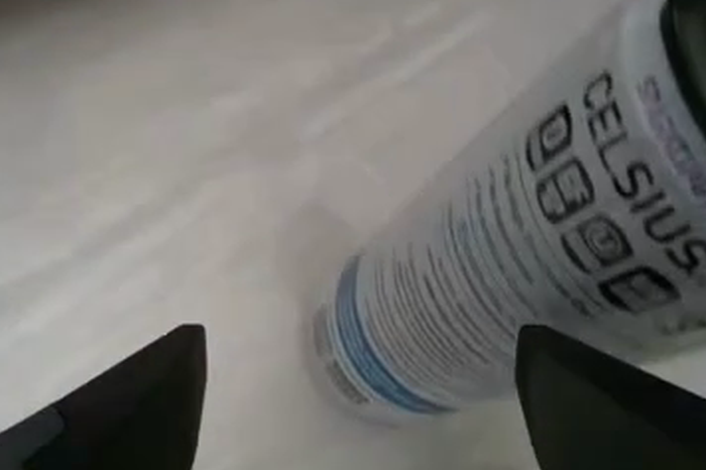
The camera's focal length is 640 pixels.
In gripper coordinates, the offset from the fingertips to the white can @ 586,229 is 0.04m right, 0.02m up and 0.00m back.
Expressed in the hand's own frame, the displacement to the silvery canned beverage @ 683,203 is 0.04m right, 0.03m up and 0.01m back.
